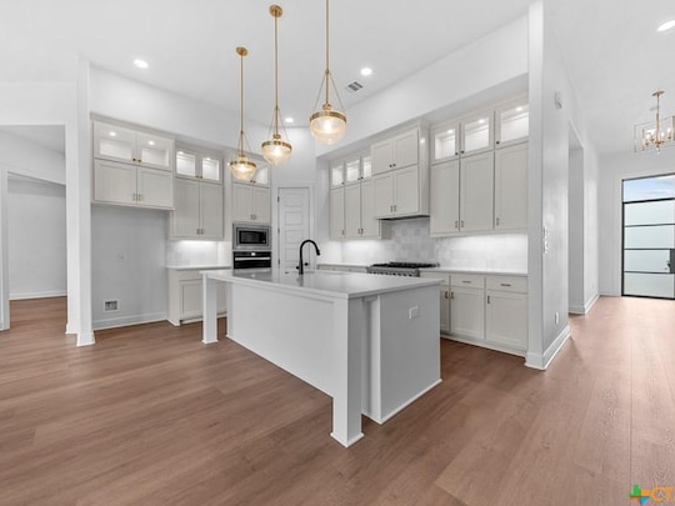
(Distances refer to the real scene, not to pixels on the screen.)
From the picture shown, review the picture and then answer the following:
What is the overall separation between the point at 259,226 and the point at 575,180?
5620 millimetres

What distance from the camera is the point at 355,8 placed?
2.86 m

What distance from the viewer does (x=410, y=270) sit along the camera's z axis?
397 cm

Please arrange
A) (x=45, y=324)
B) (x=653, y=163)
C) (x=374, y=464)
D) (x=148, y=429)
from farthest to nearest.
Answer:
(x=653, y=163) → (x=45, y=324) → (x=148, y=429) → (x=374, y=464)

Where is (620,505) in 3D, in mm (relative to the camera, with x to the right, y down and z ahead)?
(1227, 1097, 1296)

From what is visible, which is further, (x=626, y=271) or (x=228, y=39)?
(x=626, y=271)

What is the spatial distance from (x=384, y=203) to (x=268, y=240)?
7.80 feet

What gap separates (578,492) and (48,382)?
3738mm

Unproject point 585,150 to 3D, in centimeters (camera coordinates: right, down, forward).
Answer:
(432, -179, 525)

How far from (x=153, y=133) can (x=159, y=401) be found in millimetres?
3799

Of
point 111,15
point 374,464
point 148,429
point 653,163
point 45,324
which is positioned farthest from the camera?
point 653,163

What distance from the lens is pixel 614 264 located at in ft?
23.1

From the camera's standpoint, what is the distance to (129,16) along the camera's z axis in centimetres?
298

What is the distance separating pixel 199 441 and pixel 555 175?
398cm

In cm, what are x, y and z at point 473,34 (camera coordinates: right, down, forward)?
(143, -231, 318)

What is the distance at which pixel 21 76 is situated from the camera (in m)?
3.95

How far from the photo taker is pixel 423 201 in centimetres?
405

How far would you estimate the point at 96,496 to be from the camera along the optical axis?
4.38 ft

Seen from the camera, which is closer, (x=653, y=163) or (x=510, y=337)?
(x=510, y=337)

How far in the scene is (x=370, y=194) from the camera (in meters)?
4.97

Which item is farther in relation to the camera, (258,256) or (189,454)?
(258,256)

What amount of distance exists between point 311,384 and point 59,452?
1572mm

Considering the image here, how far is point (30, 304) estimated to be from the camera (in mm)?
6172
